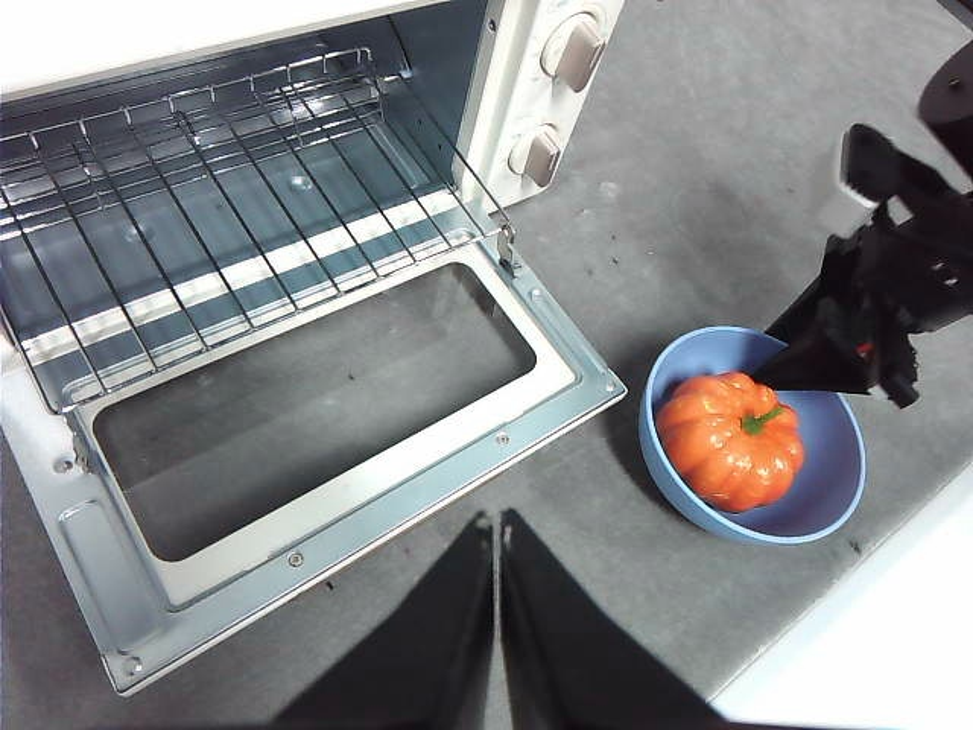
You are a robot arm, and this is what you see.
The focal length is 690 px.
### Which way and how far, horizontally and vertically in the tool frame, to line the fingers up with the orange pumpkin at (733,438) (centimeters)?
The gripper should go 13.4 centimeters to the right and 10.7 centimeters down.

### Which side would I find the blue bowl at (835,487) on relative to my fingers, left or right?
Easy: right.

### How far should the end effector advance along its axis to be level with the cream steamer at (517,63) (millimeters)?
Around 293 millimeters forward.

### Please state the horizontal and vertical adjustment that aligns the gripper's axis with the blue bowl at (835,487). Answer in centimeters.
In gripper coordinates, pointing the fingers straight at the blue bowl at (835,487) calls for a shift of 19.5 centimeters to the right and 13.6 centimeters down.

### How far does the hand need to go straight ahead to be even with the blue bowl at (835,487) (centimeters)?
Still 24.8 centimeters.

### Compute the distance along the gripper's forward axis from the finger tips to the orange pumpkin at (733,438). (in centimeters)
It's 25.2 centimeters.

